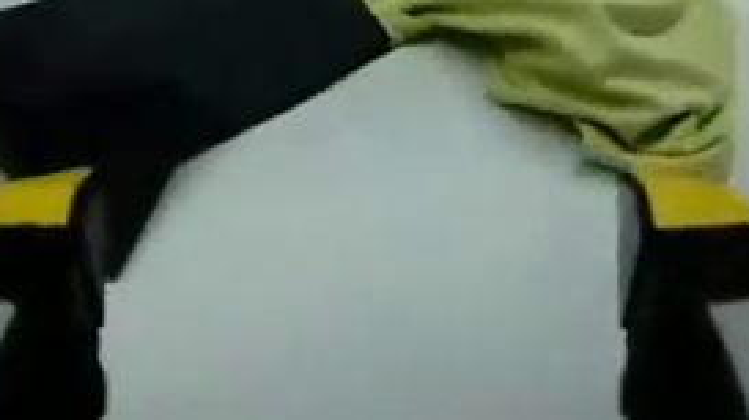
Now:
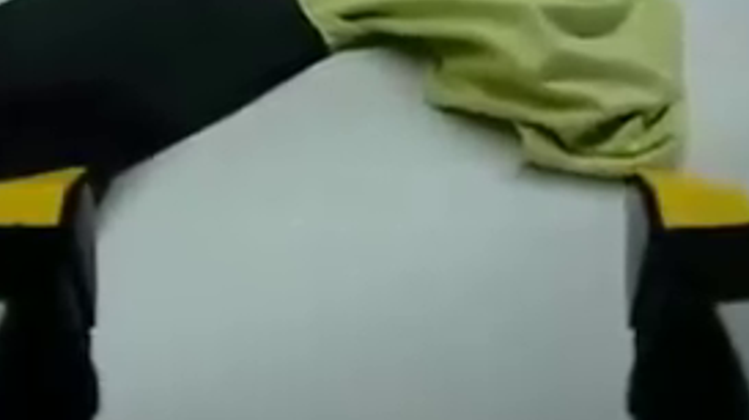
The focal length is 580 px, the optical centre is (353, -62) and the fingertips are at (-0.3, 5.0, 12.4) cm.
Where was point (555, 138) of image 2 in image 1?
[614, 136]
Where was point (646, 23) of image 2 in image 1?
[700, 23]
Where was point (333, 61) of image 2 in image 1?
[395, 56]
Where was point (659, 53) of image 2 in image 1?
[713, 54]
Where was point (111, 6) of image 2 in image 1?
out of view
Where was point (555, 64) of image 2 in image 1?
[614, 62]
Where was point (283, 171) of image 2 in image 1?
[345, 164]
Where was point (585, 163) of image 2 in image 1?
[642, 162]
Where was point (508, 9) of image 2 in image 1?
[570, 7]
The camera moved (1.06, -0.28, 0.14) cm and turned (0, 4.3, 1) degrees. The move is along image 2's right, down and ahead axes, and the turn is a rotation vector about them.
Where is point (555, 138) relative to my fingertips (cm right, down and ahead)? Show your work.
In image 1: (614, 136)
Lens distortion: too large to triangulate
Depth by eye ≈ 25.9 cm
Right of the camera ≈ 9.9 cm
Down from the camera ≈ 9.8 cm
From the fingertips = (right, down, depth) − fingertips = (9.9, 9.8, 25.9) − (-0.3, 5.0, 12.4) = (10.2, 4.8, 13.5) cm
Between the fingers? no
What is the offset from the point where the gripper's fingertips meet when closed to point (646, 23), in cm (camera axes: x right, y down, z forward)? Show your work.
In image 1: (700, 23)
Lens distortion: too large to triangulate
Depth by eye ≈ 31.9 cm
Right of the camera ≈ 17.9 cm
Down from the camera ≈ 5.2 cm
From the fingertips = (right, down, depth) − fingertips = (17.9, 5.2, 31.9) − (-0.3, 5.0, 12.4) = (18.2, 0.2, 19.5) cm
Between the fingers? no
